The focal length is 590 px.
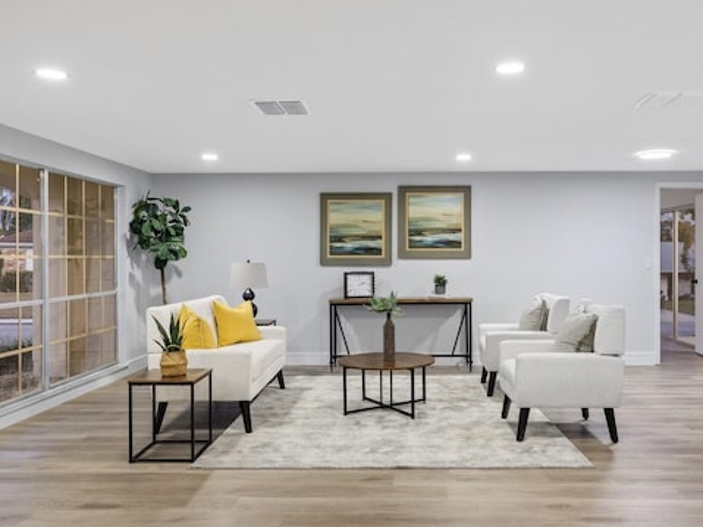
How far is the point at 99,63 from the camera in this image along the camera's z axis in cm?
317

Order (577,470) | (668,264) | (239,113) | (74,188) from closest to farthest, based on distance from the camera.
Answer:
(577,470), (239,113), (74,188), (668,264)

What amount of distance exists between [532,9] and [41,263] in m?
4.55

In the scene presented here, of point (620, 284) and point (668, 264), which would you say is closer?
point (620, 284)

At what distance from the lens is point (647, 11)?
2315 mm

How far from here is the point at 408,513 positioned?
9.55 ft

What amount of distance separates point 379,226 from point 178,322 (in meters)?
3.32

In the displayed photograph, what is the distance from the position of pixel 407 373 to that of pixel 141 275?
325 centimetres

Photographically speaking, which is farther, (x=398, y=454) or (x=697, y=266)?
(x=697, y=266)

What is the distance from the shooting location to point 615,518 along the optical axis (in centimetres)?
277

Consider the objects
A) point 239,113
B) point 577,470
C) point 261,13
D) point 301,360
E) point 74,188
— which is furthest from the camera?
point 301,360

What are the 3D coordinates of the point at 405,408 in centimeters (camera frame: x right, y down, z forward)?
(45, 118, 483)

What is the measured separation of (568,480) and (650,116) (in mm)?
2604

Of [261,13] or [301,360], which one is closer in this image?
[261,13]

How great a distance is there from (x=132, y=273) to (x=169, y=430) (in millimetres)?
2868

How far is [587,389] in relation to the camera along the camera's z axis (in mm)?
3886

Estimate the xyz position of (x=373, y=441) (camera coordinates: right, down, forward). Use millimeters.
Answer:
(153, 1192, 4009)

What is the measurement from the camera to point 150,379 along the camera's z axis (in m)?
3.75

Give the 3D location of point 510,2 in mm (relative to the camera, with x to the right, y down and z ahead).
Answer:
(626, -1031, 2277)

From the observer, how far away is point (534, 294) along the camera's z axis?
691 cm

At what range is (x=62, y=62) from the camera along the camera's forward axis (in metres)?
3.15

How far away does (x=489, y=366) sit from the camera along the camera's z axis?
530cm

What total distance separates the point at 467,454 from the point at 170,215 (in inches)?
187
